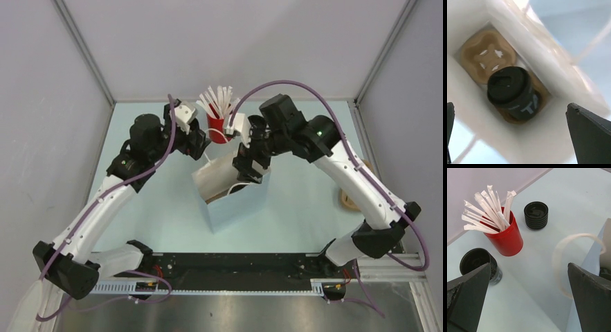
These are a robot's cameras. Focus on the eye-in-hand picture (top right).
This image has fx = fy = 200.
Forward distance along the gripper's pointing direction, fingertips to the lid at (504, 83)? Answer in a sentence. For the fingertips to be even with the lid at (504, 83), the arm must advance 14.7 centimetres.
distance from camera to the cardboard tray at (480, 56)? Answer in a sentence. Relative to the camera, the cardboard tray at (480, 56) sits at a depth of 44.6 centimetres.
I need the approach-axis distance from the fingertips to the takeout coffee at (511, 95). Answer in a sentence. To be level with the takeout coffee at (511, 95), the gripper must still advance 12.0 centimetres.
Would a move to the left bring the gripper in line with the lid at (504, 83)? yep
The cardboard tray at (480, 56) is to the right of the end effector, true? nope
